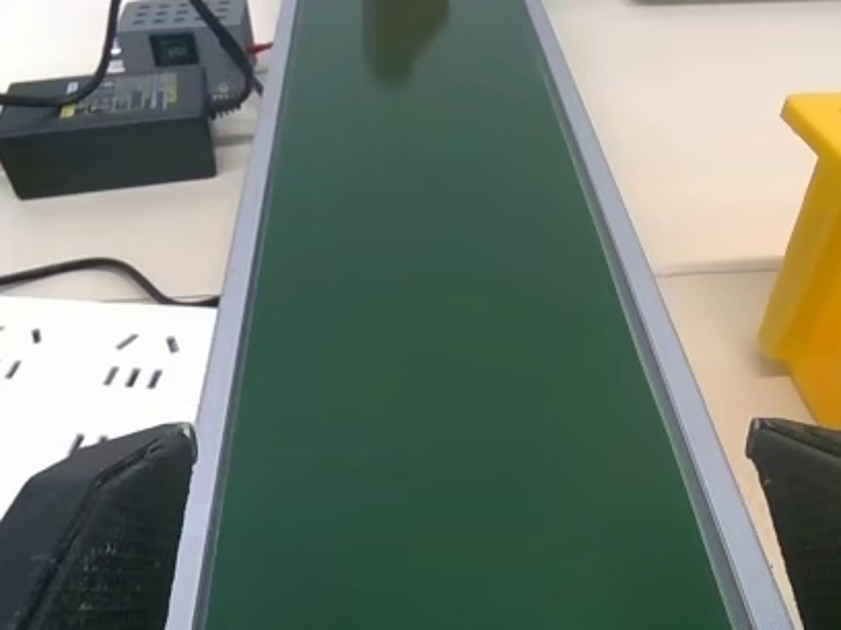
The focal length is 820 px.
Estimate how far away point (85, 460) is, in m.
0.082
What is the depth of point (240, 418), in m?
0.163
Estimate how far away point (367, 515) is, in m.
0.145
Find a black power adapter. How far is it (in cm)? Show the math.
Position in the image: (141, 132)
Edges: (96, 89), (108, 187)
Size in the image = sqrt((108 - 96)^2 + (187 - 89)^2) = 99 px
Physical size ≈ 4.5 cm
Depth = focal length * physical size / size in the image = 820 * 4.5 / 99 = 37.3 cm
